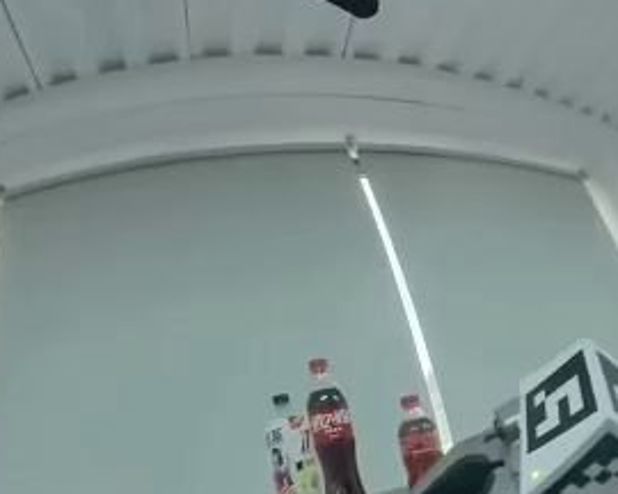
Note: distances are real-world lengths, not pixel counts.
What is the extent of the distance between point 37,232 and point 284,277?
3.695ft

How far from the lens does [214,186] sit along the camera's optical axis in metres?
1.605

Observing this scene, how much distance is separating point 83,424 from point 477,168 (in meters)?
2.262

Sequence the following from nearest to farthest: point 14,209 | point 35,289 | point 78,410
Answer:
point 78,410, point 35,289, point 14,209

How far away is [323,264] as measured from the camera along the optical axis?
142.5cm

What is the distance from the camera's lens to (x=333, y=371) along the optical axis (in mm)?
1160

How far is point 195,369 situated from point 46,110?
141.2 cm

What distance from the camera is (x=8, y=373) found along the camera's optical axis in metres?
0.976

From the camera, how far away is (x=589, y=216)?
202.9cm

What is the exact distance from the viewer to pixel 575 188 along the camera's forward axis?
215.2 centimetres

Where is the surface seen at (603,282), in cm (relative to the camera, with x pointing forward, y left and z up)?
(172.0, -168.5, -6.6)

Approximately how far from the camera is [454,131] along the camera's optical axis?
1959 millimetres

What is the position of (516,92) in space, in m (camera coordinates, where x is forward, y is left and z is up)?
(2.053, -1.223, 1.013)

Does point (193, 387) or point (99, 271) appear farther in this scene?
point (99, 271)

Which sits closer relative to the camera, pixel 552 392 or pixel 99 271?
pixel 552 392

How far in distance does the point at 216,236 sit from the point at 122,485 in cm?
100.9

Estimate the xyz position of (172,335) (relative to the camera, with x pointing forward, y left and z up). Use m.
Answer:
(1.158, 0.487, -0.291)

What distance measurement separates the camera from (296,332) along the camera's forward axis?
1.230 meters

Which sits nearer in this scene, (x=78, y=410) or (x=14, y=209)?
(x=78, y=410)

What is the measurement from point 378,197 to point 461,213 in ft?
1.406

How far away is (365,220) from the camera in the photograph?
1.598m

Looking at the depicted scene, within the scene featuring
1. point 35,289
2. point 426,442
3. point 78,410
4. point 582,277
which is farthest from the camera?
point 582,277

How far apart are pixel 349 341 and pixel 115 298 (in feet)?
2.954
